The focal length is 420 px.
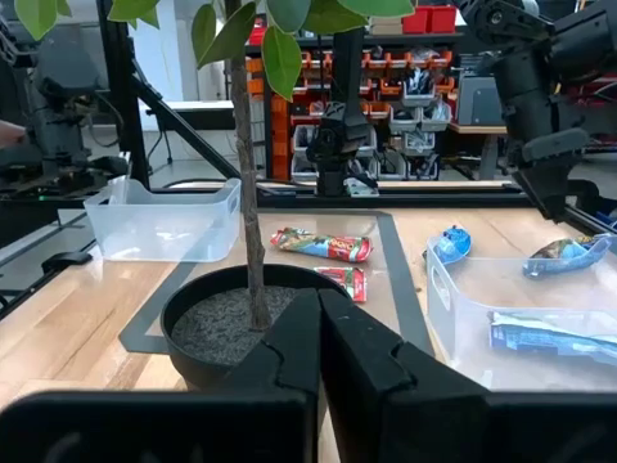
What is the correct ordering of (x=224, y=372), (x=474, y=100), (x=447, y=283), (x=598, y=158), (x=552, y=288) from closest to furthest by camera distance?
(x=224, y=372)
(x=447, y=283)
(x=552, y=288)
(x=474, y=100)
(x=598, y=158)

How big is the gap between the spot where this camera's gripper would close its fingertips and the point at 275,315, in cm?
16.5

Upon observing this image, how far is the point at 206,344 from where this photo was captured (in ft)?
0.788

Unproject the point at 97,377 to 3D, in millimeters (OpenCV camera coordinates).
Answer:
(-174, 120, 330)

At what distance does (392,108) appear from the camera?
2.245 metres

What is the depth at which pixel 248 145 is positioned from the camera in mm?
219

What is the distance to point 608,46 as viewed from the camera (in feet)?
1.337

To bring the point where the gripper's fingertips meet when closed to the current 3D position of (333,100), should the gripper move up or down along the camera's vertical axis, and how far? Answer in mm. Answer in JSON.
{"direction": "up", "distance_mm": 231}

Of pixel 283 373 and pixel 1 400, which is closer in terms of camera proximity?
pixel 283 373

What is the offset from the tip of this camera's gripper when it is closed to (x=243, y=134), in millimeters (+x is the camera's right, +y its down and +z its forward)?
(-36, -69, 104)

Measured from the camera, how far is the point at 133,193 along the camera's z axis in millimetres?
633

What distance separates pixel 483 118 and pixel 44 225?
9.456 feet

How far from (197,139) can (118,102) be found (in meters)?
0.142

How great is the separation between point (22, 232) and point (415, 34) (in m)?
2.656

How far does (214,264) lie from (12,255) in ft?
8.242

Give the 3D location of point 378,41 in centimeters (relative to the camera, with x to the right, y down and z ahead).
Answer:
(34.9, -95.4, 212.9)

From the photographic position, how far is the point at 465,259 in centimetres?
51.9

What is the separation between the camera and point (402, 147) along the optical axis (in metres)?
2.300

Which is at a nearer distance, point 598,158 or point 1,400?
point 1,400

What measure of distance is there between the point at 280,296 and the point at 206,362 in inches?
3.66

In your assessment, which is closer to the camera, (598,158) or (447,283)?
(447,283)

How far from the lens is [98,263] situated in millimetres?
542

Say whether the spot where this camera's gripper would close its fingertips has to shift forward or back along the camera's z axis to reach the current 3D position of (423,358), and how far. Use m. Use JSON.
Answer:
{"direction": "back", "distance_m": 0.040}

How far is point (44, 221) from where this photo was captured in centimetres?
282.1

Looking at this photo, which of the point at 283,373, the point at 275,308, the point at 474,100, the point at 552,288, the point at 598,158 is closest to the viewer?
the point at 283,373

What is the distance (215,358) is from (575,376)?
26.4 cm

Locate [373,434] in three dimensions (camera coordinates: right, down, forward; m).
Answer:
(0.010, 0.031, 0.064)
